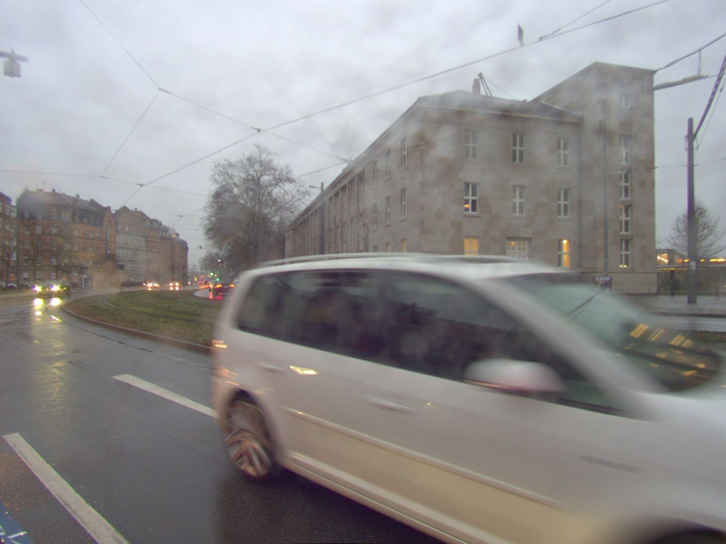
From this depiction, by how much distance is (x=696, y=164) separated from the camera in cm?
2292

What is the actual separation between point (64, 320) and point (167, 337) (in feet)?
30.2

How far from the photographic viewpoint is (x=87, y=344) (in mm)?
10239

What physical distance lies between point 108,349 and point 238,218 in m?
40.1

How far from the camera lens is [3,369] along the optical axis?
733 centimetres

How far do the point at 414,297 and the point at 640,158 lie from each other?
36.3 m

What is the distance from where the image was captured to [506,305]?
2348mm

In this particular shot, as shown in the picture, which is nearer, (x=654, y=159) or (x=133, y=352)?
(x=133, y=352)

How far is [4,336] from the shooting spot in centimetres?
1209

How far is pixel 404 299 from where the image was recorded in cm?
265

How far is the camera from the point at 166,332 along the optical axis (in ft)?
38.3

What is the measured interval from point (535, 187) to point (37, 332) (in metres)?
29.5

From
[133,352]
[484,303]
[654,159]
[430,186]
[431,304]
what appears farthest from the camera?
[654,159]

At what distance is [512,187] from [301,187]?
103ft

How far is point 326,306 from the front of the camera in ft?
11.3

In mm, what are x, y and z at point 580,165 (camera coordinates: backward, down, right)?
(-32710, -7299, 15246)

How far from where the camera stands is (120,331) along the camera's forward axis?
39.4 feet

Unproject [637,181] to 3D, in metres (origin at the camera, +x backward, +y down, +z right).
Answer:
(-32.39, -6.13, 18.99)

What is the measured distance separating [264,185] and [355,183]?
1477 cm

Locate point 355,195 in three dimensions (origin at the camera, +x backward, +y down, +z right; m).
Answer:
(-44.31, -7.31, -0.77)

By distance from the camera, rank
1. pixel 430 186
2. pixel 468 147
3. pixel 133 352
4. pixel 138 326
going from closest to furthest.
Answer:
pixel 468 147 → pixel 133 352 → pixel 138 326 → pixel 430 186

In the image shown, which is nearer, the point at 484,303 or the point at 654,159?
the point at 484,303

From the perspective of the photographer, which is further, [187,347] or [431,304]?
[187,347]
